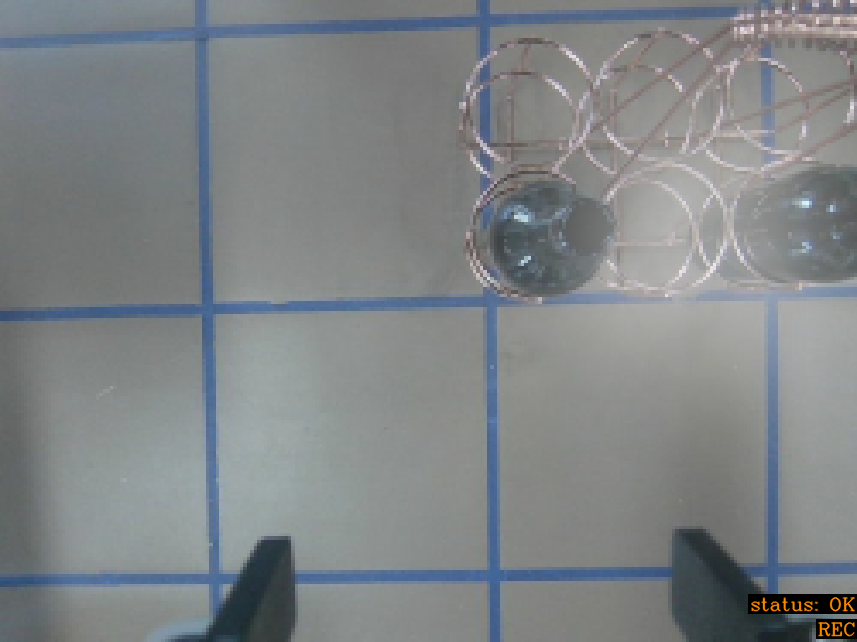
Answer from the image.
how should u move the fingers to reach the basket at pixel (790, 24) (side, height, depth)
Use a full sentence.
To touch the basket at pixel (790, 24), the robot must shift its gripper 110 millimeters right, 155 millimeters up and 63 millimeters forward.
